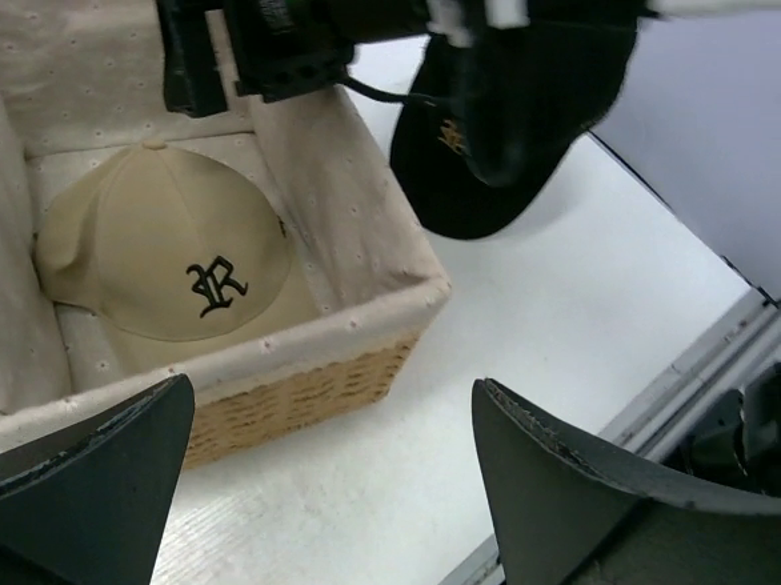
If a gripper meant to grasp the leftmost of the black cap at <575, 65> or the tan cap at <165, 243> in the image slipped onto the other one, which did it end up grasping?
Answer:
the black cap
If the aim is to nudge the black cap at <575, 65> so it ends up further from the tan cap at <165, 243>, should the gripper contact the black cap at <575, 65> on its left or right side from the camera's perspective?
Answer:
left
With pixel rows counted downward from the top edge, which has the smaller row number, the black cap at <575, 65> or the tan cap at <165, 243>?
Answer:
the black cap
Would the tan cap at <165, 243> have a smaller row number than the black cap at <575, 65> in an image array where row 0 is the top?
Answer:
no
